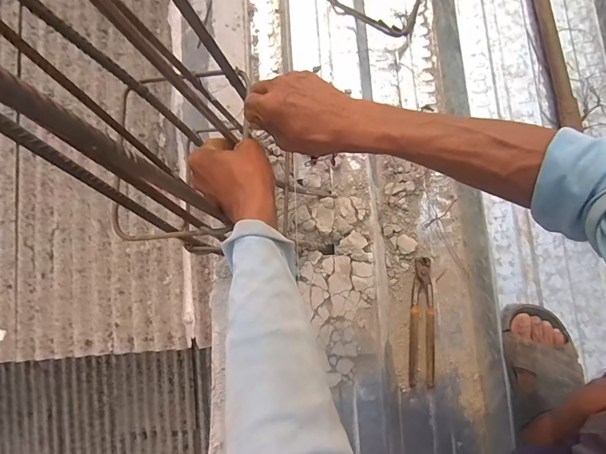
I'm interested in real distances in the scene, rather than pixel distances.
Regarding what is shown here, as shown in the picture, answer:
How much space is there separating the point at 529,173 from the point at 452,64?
0.499 meters

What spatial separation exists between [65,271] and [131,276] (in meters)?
0.276

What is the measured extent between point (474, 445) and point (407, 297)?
273 mm

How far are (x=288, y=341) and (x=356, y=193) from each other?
1.323 feet

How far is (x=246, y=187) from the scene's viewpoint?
0.369m

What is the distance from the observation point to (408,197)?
0.694 m

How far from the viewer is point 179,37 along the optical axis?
63.61 inches

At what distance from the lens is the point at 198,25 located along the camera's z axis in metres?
0.399

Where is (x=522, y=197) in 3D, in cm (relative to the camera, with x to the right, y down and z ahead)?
(20.8, -2.7, 33.1)

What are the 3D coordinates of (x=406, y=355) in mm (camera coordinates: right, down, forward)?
(185, 229, 643)

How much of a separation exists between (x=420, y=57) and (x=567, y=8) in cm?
33.4

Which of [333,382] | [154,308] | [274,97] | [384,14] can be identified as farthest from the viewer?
[154,308]

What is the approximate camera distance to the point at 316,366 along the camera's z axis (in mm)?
311

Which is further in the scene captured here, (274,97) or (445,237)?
(445,237)

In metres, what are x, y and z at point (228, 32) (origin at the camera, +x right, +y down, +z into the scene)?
(-0.155, -0.417, 0.814)

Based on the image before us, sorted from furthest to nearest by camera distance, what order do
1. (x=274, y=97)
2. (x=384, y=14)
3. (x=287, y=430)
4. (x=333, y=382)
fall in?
(x=384, y=14) > (x=333, y=382) > (x=274, y=97) > (x=287, y=430)

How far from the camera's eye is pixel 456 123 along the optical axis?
0.333m

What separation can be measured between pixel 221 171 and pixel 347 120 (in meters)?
0.134

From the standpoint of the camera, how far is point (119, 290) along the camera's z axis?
4.876 ft

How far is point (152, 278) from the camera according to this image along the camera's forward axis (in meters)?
1.473

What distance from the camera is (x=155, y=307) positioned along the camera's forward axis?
4.778ft

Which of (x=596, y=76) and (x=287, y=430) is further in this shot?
(x=596, y=76)

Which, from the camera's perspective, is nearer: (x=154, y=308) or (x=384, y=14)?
(x=384, y=14)
